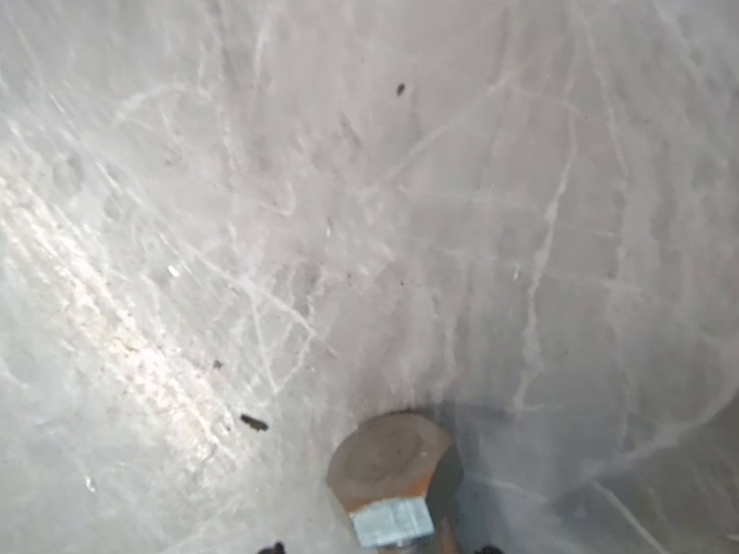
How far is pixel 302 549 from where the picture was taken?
4.96 inches

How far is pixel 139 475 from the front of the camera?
125 mm

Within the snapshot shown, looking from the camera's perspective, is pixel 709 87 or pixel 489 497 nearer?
pixel 709 87

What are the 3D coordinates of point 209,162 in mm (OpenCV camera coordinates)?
(-31, -21, 108)

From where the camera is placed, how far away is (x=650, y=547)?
0.392ft

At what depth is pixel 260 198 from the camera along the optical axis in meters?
0.109

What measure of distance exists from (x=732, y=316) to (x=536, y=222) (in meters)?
0.043

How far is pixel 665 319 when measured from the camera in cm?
10.8

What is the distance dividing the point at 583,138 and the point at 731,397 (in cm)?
5.9

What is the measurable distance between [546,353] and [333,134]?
0.059m

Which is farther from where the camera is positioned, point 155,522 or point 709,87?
point 155,522

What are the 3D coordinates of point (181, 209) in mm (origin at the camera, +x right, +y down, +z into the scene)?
(-38, -13, 110)

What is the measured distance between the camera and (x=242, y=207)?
10.9cm

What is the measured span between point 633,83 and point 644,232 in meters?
0.026

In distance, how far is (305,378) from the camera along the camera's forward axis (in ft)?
0.382

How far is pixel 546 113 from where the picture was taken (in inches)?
3.98

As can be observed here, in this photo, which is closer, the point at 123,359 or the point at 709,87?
the point at 709,87

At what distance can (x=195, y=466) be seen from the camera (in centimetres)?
12.3

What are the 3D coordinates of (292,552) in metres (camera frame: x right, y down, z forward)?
(-0.018, 0.059, 0.126)

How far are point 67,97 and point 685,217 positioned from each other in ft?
0.399

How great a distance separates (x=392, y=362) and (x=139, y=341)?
0.054m
